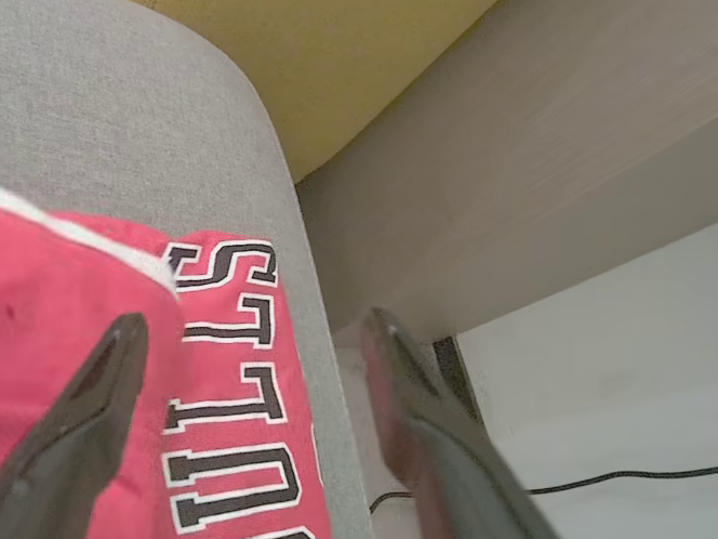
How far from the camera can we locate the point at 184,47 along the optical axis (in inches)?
13.97

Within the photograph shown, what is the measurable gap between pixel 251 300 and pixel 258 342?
2.1cm

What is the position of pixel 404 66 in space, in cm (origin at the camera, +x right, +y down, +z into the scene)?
(4.1, -19.2, 52.8)

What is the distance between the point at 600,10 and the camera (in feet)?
1.534

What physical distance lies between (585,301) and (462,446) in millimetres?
728

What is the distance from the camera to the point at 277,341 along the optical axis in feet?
0.801

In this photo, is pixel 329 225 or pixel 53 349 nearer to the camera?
pixel 53 349

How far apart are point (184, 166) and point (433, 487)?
254mm

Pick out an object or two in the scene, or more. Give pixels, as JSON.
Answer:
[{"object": "thin dark cable", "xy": [689, 473]}]

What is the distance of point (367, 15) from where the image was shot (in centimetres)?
45.4

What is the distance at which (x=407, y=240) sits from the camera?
2.025 feet

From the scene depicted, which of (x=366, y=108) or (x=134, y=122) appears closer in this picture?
(x=134, y=122)

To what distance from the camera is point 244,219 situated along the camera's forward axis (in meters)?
0.302

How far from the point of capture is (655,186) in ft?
1.653

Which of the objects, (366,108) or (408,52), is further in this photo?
(366,108)

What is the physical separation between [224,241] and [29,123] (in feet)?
0.359

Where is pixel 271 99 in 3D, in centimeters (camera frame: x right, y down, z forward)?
(-8.1, -16.0, 49.7)

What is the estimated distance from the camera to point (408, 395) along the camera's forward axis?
0.087m
